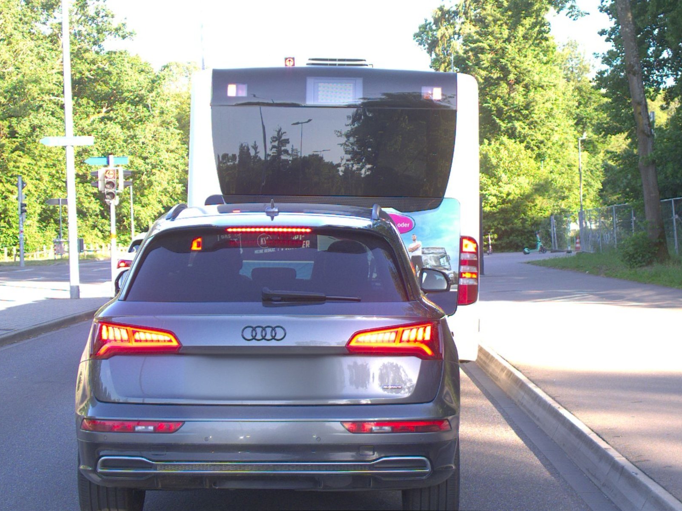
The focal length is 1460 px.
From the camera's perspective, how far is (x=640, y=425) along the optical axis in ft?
32.7

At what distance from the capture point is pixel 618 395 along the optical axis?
38.6 ft

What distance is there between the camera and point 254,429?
651 cm

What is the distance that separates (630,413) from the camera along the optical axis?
1066 cm

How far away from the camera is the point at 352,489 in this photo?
663cm

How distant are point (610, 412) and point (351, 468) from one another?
4521 millimetres

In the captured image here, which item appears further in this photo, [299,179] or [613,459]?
[299,179]

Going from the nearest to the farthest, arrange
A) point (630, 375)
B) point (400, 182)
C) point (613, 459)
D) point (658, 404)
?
point (613, 459)
point (658, 404)
point (400, 182)
point (630, 375)

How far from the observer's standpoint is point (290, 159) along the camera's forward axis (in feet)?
40.5

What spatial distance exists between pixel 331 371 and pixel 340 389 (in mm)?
177

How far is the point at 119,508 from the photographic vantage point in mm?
7087

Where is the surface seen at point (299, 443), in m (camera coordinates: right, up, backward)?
(-0.19, -0.83, -6.50)

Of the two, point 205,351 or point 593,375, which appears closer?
point 205,351

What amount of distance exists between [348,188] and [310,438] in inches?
235

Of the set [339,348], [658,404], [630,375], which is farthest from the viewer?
[630,375]

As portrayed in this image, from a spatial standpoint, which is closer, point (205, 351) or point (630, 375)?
point (205, 351)

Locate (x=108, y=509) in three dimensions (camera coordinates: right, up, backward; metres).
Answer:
(-1.12, -1.22, -7.07)

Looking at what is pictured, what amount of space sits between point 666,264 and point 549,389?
26994 mm

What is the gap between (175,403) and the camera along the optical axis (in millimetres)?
6579

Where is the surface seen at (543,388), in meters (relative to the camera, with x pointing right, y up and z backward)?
(1.73, -1.13, -12.47)

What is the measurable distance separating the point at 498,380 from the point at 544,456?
5.06 m

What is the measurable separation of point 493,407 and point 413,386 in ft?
19.9

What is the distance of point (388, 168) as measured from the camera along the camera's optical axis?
1233 cm
